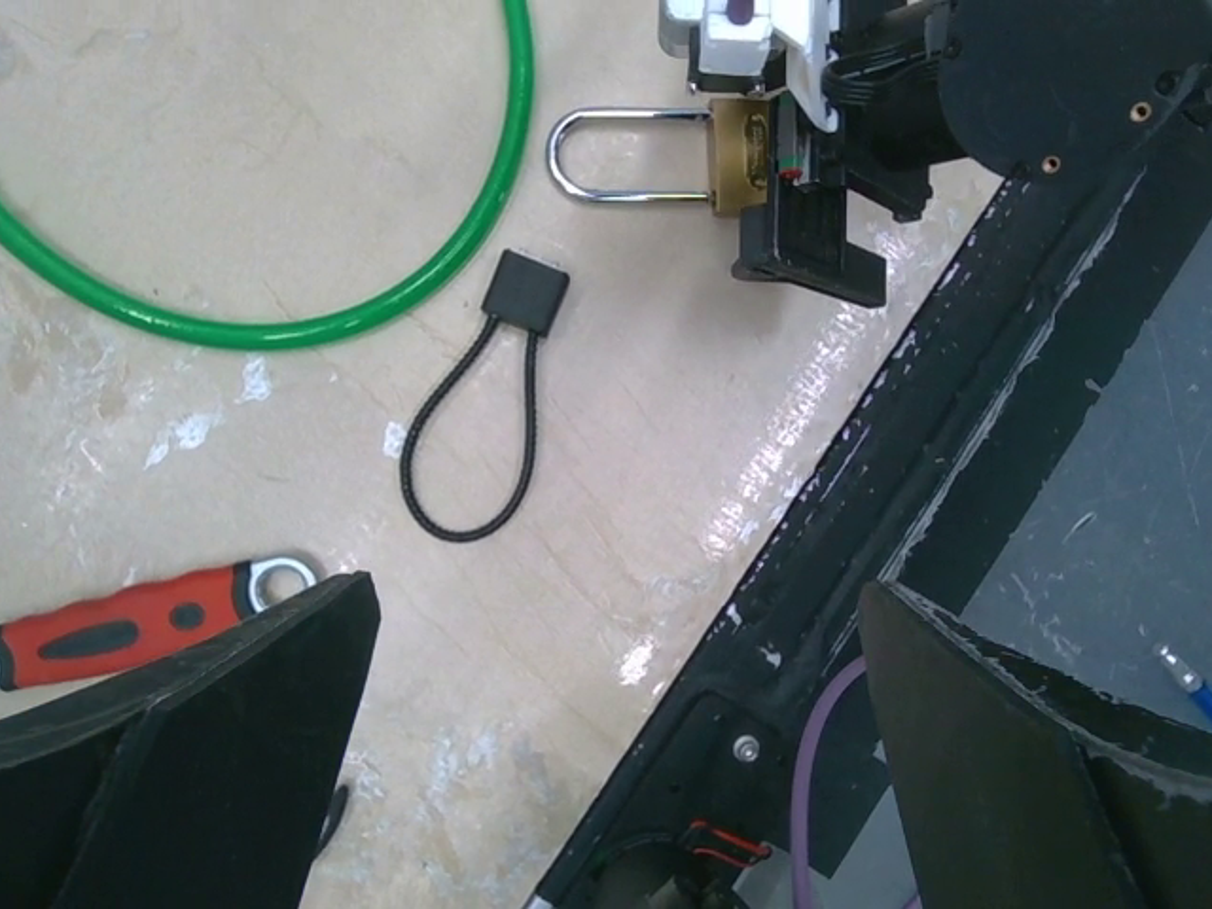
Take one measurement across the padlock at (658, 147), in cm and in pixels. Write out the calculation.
Actual span ≈ 4.7 cm
Endpoints: (658, 108), (658, 201)
Apparent span = 201 − 108 = 93 px
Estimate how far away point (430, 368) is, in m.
0.388
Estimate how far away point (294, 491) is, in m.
0.378
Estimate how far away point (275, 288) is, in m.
0.375
